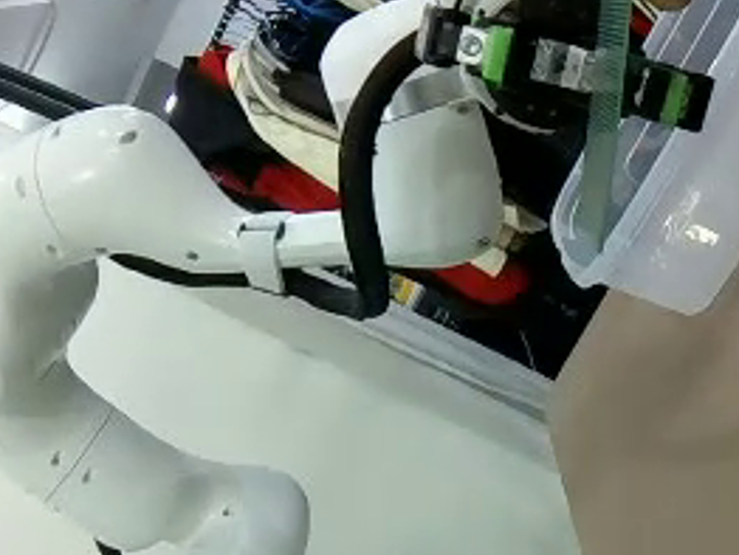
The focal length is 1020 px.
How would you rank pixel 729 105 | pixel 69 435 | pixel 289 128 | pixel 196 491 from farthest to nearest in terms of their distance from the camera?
pixel 289 128 > pixel 196 491 > pixel 69 435 > pixel 729 105

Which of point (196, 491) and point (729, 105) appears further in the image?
point (196, 491)

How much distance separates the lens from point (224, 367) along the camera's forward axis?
6.440 feet

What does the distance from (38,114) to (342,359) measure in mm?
972

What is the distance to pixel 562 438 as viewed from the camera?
0.911 metres

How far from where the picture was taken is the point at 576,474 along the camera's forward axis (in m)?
0.841

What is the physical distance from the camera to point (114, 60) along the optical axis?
5.437 metres

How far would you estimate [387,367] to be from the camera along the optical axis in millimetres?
2048

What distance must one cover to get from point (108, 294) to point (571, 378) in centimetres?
120.2

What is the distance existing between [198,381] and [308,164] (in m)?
0.480

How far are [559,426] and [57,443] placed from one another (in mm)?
458

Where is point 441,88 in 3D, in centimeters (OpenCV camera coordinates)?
(4.1, -11.0, 58.5)

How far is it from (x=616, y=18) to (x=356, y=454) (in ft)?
5.169

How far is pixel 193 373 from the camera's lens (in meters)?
1.968

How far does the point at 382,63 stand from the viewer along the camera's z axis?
55.5 cm

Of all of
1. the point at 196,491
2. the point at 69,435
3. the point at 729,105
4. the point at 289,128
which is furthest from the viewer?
the point at 289,128

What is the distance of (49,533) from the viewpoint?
2.074 m

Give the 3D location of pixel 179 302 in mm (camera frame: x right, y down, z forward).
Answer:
(-367, 45, 1941)

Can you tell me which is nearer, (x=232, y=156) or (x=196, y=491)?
(x=196, y=491)

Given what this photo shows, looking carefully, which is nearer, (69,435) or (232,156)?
(69,435)

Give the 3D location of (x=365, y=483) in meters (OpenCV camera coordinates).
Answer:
(-0.009, 0.409, 1.995)

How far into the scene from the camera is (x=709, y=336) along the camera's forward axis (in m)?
0.723

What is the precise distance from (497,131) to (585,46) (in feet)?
5.023
